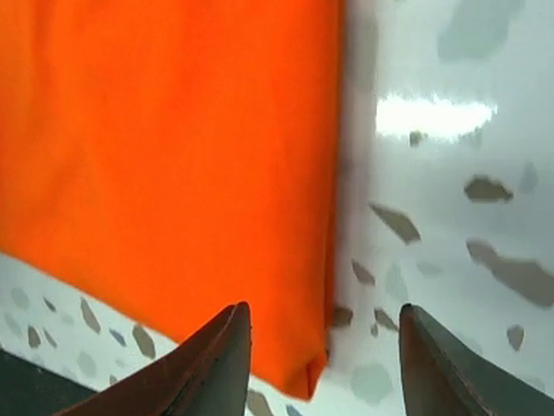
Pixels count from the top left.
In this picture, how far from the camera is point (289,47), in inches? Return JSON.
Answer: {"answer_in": 6.5}
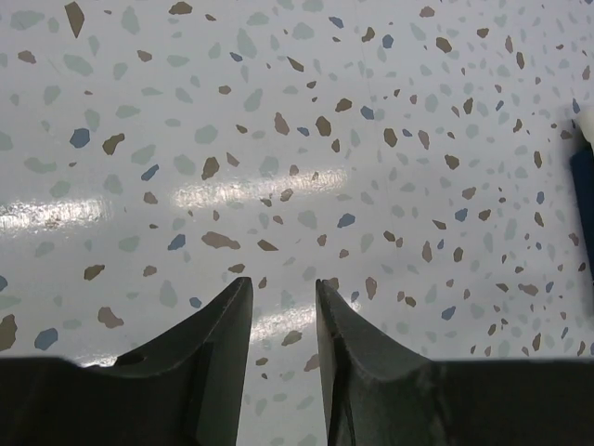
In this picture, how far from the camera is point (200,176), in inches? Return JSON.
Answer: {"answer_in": 11.5}
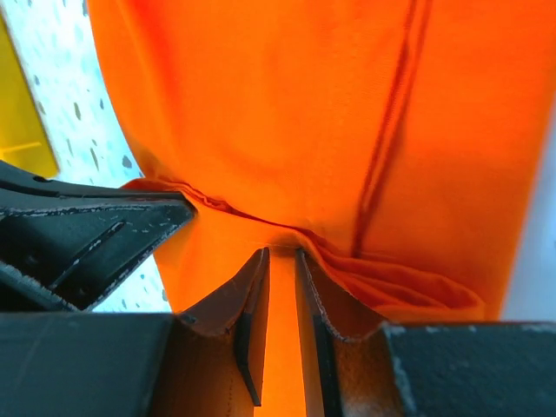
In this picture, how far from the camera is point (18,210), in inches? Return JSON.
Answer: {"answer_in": 6.2}
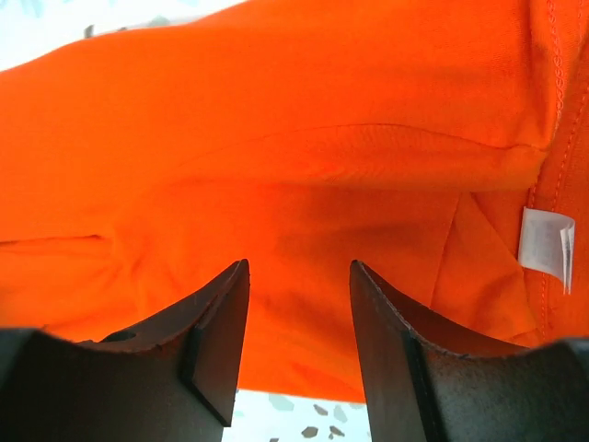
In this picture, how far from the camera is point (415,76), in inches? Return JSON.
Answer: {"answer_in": 5.3}
